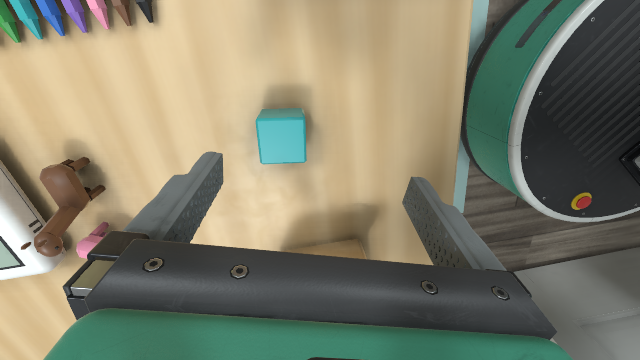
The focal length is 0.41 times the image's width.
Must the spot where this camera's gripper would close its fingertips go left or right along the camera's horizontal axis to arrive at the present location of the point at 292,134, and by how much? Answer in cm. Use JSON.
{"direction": "left", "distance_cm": 2.1}

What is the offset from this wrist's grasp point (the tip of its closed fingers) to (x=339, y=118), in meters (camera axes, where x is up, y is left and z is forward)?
(0.059, -0.020, 0.097)

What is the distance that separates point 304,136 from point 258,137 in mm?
38

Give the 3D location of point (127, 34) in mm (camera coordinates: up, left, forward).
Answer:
(116, 153, 217)

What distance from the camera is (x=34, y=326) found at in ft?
1.13

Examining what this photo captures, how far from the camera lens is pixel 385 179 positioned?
0.972 ft

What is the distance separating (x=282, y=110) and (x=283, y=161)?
47 mm

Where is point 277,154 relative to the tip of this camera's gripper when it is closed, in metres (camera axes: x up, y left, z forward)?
(0.021, 0.035, 0.066)

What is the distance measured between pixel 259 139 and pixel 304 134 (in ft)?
0.12

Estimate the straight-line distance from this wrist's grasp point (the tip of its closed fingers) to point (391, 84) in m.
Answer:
0.14

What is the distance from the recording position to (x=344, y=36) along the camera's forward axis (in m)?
0.23

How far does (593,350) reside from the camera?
0.84 m

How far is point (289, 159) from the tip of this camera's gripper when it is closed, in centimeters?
7.5

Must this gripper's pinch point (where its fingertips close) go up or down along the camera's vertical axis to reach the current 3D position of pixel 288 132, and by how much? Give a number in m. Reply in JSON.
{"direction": "up", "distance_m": 0.038}

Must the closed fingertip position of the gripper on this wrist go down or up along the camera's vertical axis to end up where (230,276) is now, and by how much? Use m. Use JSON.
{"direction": "down", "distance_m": 0.024}

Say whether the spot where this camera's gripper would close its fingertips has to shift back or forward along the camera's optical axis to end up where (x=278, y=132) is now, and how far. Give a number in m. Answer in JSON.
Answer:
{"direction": "forward", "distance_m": 0.057}

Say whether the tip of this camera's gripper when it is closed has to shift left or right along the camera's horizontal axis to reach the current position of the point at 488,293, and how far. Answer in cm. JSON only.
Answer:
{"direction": "right", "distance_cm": 4.8}

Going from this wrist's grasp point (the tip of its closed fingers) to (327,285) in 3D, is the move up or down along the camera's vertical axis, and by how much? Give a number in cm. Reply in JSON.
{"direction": "down", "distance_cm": 2.7}

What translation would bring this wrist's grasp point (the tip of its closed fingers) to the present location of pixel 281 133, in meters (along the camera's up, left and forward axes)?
(0.038, 0.030, 0.058)

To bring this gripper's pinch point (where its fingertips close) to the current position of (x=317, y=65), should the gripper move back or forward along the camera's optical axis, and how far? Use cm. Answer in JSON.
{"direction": "forward", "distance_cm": 7.5}
